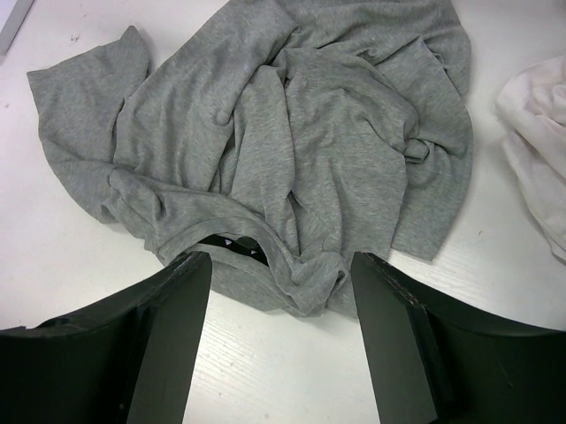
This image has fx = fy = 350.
What advance is still needed to bring the fingertips level with the grey t-shirt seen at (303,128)?
Answer: 21 centimetres
Which way, and how far, should the hand shift sideways to be centered on the grey t-shirt?
Answer: Right 2 centimetres
